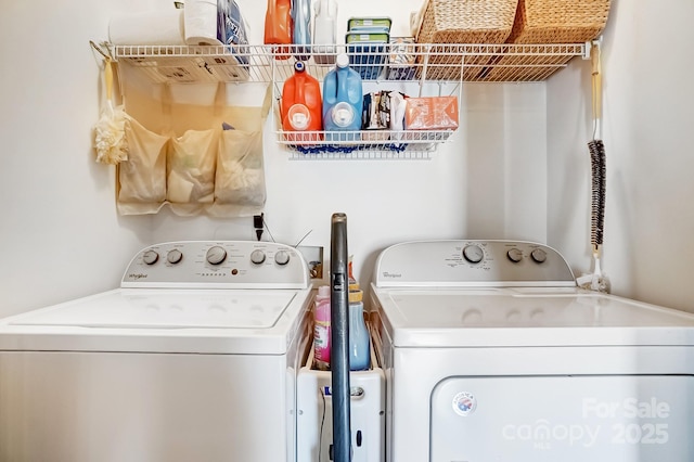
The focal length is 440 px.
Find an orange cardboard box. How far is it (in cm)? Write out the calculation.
Position in the image: (431, 113)
Edges: (405, 115), (457, 112)
Size in pixels = √((457 - 405)² + (115 - 112)²) = 52 px
Physical size ≈ 15.7 cm
Depth = focal length × physical size / size in pixels = 440 × 15.7 / 52 = 132.8 cm
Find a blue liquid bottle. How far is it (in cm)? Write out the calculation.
Position in the image: (342, 102)
Edges: (342, 140), (343, 53)
Size in pixels = √((343 - 342)² + (140 - 53)²) = 87 px
Physical size ≈ 26.3 cm
Depth = focal length × physical size / size in pixels = 440 × 26.3 / 87 = 133.0 cm
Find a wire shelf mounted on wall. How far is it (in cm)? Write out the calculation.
Position in the image: (371, 72)
Edges: (104, 46), (589, 55)
Size in pixels = √((589 - 104)² + (55 - 46)²) = 485 px
Physical size ≈ 158.4 cm
Depth = focal length × physical size / size in pixels = 440 × 158.4 / 485 = 143.7 cm
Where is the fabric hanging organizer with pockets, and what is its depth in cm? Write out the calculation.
Position in the image: (191, 158)
Edges: (100, 158), (262, 156)
Size in pixels = √((262 - 100)² + (158 - 156)²) = 162 px
Physical size ≈ 54.5 cm
Depth = focal length × physical size / size in pixels = 440 × 54.5 / 162 = 148.0 cm
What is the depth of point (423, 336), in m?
0.863
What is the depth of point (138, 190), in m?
1.389
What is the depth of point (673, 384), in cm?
85.8
